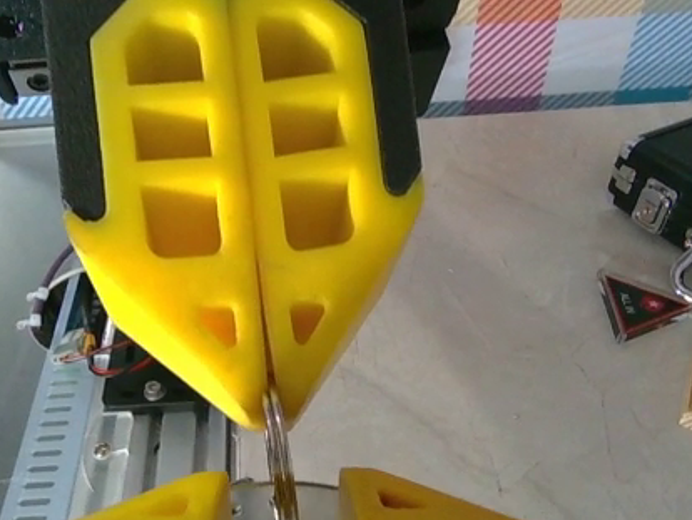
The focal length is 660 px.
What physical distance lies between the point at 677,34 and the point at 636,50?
0.144 ft

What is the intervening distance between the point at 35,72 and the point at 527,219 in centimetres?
49.6

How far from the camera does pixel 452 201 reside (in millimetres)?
595

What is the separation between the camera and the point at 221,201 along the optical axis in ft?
0.287

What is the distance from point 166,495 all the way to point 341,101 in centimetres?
5.7

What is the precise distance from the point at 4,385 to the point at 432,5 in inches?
16.00

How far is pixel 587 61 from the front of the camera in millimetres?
758

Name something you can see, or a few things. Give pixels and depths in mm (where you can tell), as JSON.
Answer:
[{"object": "keyring", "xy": [281, 475]}, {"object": "dark triangular tag", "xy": [632, 305], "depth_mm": 490}]

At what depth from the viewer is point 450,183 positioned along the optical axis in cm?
61.8

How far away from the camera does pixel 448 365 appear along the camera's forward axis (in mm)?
454

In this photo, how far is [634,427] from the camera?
41.9 cm

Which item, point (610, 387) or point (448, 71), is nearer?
point (610, 387)

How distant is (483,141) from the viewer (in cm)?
67.4

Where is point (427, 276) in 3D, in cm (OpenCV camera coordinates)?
(6.2, 1.3, 52.0)

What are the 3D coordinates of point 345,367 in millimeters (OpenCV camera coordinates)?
(-1, 73, 450)

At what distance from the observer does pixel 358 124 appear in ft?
0.301

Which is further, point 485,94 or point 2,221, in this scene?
point 485,94

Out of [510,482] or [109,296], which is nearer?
[109,296]
